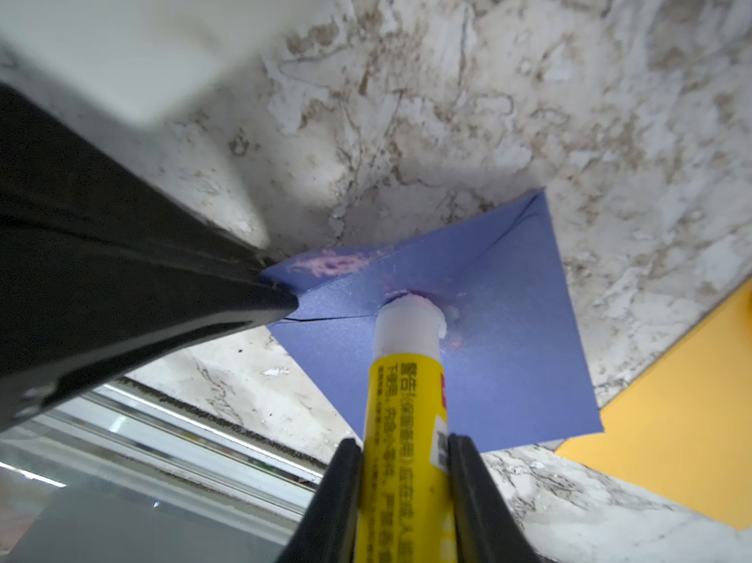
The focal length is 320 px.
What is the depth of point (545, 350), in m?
0.122
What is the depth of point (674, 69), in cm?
7.8
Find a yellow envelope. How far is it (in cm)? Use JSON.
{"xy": [727, 428], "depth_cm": 13.2}
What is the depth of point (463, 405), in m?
0.141
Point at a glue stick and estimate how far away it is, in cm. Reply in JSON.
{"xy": [406, 517], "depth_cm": 6.2}
